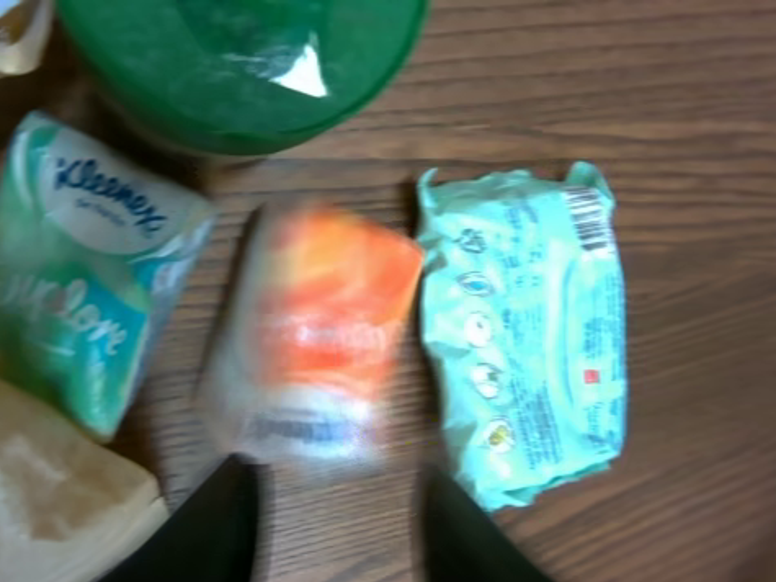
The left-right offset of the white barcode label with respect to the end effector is 9 cm right.
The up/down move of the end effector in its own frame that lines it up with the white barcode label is 2 cm up.
